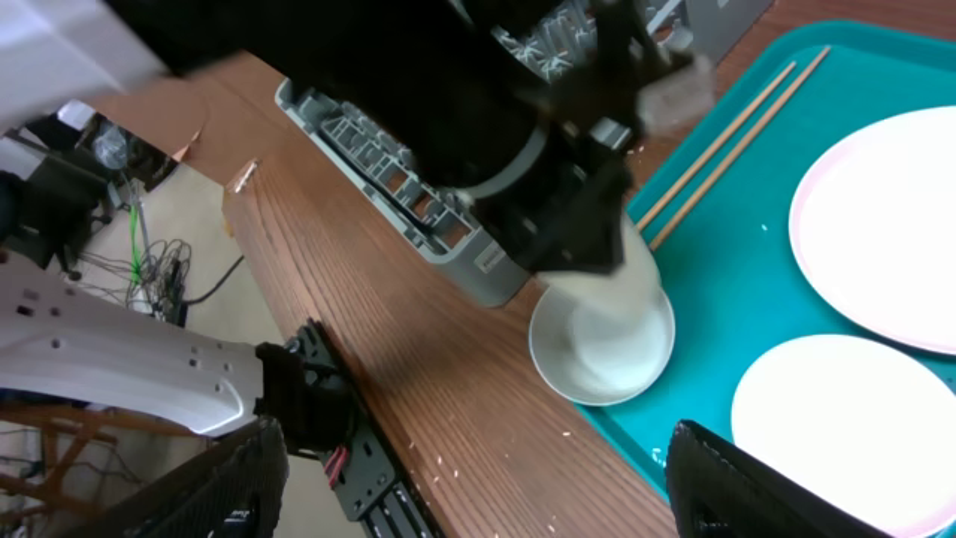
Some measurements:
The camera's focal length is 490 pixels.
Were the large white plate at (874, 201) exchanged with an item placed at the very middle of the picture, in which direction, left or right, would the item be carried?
Right.
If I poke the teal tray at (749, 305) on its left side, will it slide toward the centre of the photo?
No.
